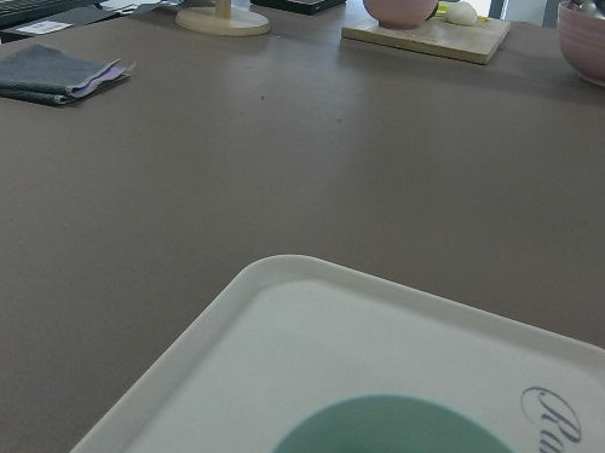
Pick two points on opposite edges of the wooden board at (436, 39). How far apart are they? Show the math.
Real size ~ 25.5 cm
Edges: (346, 38), (501, 41)
Size in pixels = sqrt((501 - 346)**2 + (41 - 38)**2) = 155 px
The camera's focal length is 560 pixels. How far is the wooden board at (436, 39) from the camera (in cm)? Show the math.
Distance = focal length * real size / size in pixels = 560 * 25.5 / 155 = 92.1 cm
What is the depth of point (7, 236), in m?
0.337
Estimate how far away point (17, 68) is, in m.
0.566
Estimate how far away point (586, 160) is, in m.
0.542
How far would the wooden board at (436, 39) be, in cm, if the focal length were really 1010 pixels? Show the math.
Distance = focal length * real size / size in pixels = 1010 * 25.5 / 155 = 166.2 cm
